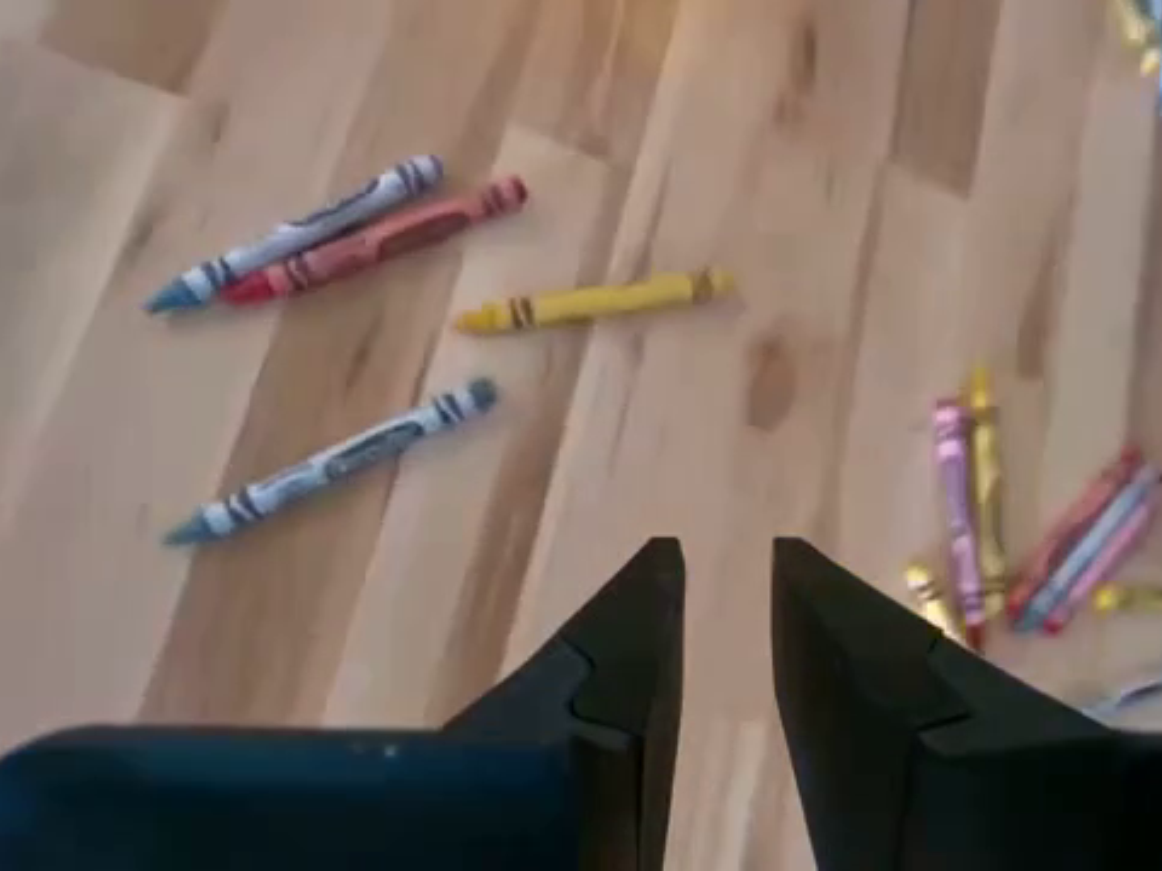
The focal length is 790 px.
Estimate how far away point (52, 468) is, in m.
0.201
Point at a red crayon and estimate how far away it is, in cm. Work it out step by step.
Position in the image: (405, 231)
Edge pixels: (225, 299), (524, 188)
Span in the image = √((524 - 225)² + (299 - 188)²) = 319 px
Actual span ≈ 9.3 cm
Depth = focal length × actual span / span in the image = 790 × 9.3 / 319 = 23.0 cm
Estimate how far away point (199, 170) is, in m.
0.222
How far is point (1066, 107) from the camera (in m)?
0.333
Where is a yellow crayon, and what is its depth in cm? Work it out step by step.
Position in the image: (674, 289)
Edge pixels: (455, 322), (733, 280)
Span in the image = √((733 - 455)² + (322 - 280)²) = 281 px
Actual span ≈ 9.5 cm
Depth = focal length × actual span / span in the image = 790 × 9.5 / 281 = 26.7 cm
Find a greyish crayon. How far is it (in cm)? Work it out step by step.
Position in the image: (466, 402)
Edge pixels: (167, 543), (495, 389)
Span in the image = √((495 - 167)² + (543 - 389)²) = 362 px
Actual span ≈ 9.7 cm
Depth = focal length × actual span / span in the image = 790 × 9.7 / 362 = 21.2 cm
